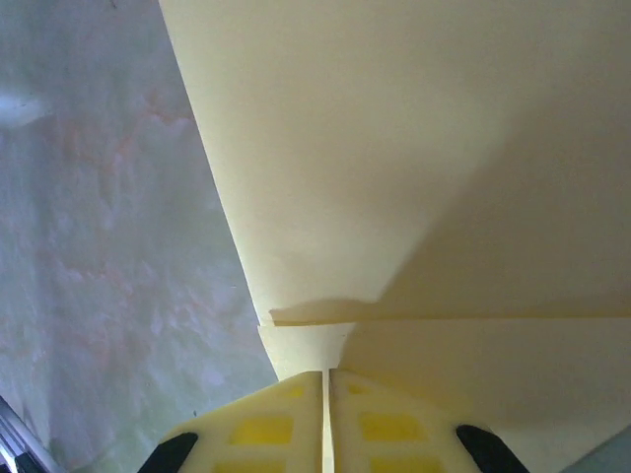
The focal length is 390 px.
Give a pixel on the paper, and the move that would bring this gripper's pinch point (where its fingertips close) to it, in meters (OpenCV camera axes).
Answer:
[394,177], offset (0.013, -0.048, -0.019)

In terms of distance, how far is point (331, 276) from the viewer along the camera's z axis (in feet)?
0.280

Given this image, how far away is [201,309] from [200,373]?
1.14 inches

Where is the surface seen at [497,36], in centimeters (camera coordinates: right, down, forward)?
(2.8, -3.2, 6.0)

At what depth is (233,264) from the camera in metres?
0.124

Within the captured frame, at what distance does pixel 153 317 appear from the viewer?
16.7cm

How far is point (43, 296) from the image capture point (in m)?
0.261

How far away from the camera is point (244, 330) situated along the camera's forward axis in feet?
0.419

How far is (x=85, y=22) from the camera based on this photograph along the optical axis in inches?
6.06

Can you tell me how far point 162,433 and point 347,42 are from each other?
192 millimetres

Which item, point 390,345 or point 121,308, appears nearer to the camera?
point 390,345

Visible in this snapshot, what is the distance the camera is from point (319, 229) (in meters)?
0.084

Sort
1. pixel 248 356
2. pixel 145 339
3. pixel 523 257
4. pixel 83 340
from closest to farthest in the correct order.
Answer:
1. pixel 523 257
2. pixel 248 356
3. pixel 145 339
4. pixel 83 340

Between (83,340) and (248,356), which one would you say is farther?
(83,340)

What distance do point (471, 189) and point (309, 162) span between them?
3.4 centimetres

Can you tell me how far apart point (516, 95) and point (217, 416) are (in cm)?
7.5

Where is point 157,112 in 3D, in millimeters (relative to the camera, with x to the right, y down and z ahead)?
(-57, -44, 135)

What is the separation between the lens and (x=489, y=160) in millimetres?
66
